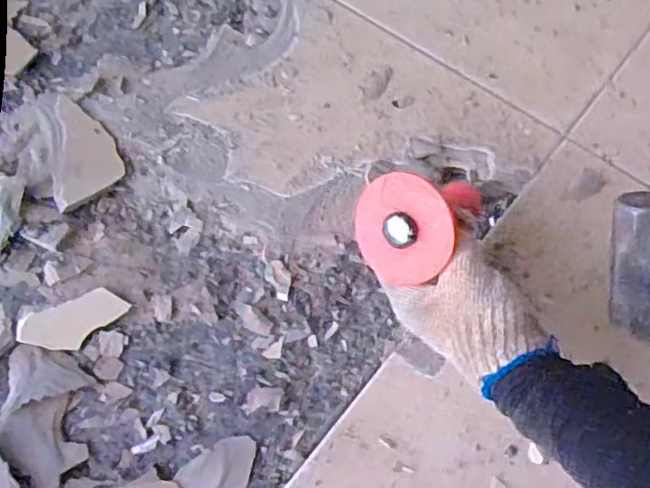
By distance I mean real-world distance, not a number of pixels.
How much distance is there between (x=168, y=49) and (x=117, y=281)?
0.245 m

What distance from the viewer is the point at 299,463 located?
0.460 meters

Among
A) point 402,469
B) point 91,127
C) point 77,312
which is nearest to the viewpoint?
point 402,469

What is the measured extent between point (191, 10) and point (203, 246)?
0.862 feet

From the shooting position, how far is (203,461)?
45.8 cm

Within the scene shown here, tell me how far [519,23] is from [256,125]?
28.2cm

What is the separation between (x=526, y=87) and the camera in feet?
1.892

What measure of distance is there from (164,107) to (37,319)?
221mm

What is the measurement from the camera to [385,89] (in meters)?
0.577

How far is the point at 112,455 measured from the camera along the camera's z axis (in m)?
0.458

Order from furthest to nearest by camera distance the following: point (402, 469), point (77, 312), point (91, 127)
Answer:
point (91, 127) → point (77, 312) → point (402, 469)

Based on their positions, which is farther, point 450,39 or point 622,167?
point 450,39

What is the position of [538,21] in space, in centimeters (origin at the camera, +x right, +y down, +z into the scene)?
(21.2, -22.1, 60.5)

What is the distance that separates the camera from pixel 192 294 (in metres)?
0.509

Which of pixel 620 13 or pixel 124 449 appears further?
pixel 620 13

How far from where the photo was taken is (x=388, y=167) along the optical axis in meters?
0.546

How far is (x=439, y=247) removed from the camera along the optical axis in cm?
41.0

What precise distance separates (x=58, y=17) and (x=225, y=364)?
396 millimetres

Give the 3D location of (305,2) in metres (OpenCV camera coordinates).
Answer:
(-0.020, -0.247, 0.621)

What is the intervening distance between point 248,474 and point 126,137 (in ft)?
1.037

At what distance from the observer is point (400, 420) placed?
463mm

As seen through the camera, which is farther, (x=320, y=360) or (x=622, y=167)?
(x=622, y=167)

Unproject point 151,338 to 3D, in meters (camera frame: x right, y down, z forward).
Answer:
(-0.141, 0.077, 0.495)
